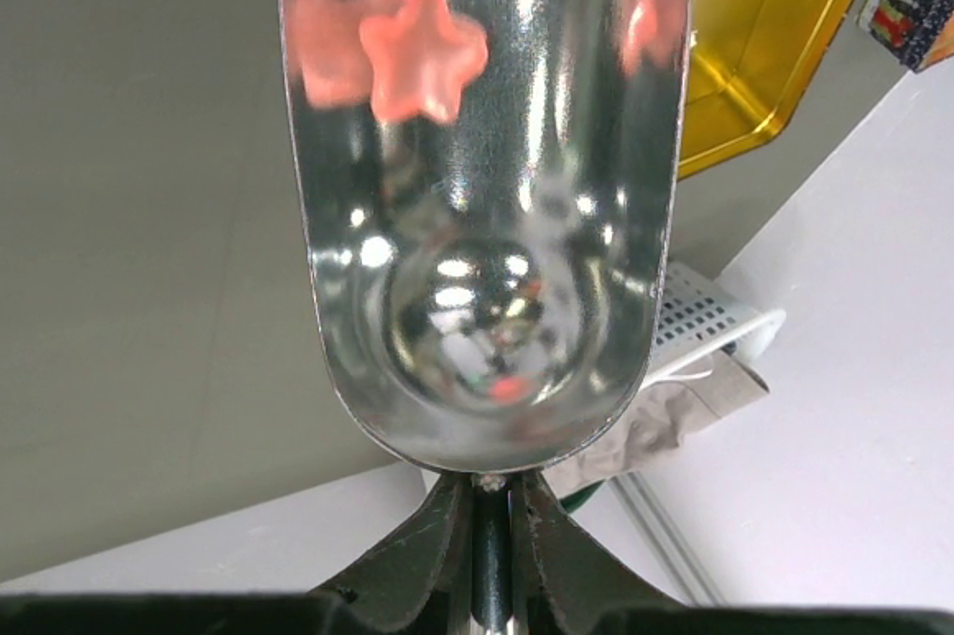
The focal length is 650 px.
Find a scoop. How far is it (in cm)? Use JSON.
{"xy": [487, 124], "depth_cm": 10.0}
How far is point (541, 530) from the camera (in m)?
0.097
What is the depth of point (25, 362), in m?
0.303
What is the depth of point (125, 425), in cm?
38.1
